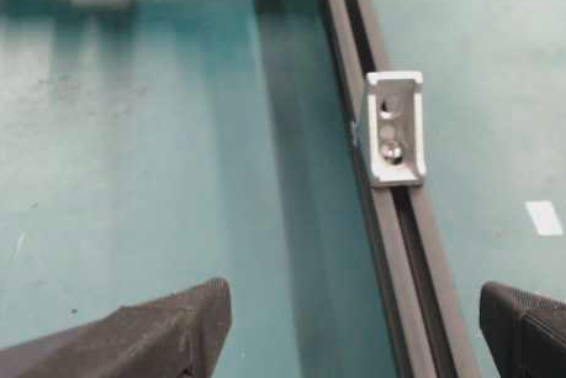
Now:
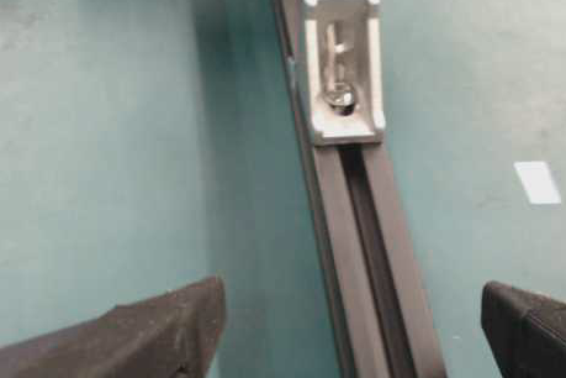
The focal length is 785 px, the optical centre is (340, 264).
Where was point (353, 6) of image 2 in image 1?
[403, 85]
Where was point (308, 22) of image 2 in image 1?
[370, 97]
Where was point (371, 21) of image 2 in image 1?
[416, 95]
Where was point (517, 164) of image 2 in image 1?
[528, 203]
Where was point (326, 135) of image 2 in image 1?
[381, 179]
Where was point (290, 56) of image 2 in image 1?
[353, 121]
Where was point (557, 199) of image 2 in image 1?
[561, 231]
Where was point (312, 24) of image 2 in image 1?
[373, 97]
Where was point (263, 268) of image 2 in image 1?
[330, 282]
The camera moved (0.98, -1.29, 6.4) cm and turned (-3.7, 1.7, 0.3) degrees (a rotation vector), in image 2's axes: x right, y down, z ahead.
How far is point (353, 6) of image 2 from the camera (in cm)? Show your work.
In image 1: (403, 85)
Lens distortion: small
Without the rotation = (403, 85) rotated by (3.7, -1.7, -0.3) degrees = (379, 31)
Shift in x = 379 - 353 = 26 px
Pixels from centre = 379 - 340 = 39 px
Depth = (focal length * move right - pixels from centre * move ahead) / shift = (785 * 0.98 - 39 * 6.4) / 26 = (769.3 - 249.6) / 26 = 519.7 / 26 = 20.0 cm
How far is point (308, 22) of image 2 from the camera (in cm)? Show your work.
In image 1: (370, 97)
Lens distortion: small
Without the rotation = (370, 97) rotated by (3.7, -1.7, -0.3) degrees = (346, 43)
Shift in x = 346 - 308 = 38 px
Pixels from centre = 346 - 340 = 6 px
Depth = (focal length * move right - pixels from centre * move ahead) / shift = (785 * 0.98 - 6 * 6.4) / 38 = (769.3 - 38.4) / 38 = 730.9 / 38 = 19.2 cm
